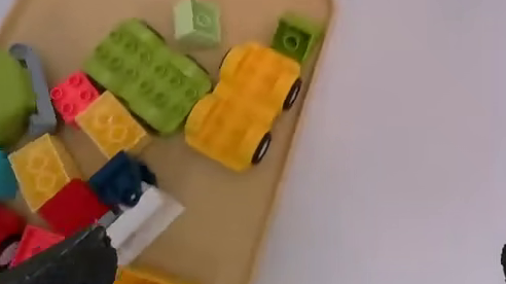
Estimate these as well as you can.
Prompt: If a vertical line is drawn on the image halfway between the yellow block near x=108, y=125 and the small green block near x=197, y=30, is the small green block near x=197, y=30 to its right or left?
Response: Right.

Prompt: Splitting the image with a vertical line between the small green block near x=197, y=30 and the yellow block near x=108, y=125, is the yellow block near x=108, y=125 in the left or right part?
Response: Left.

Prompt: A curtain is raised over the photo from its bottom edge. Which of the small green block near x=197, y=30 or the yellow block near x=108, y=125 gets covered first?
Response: The yellow block.

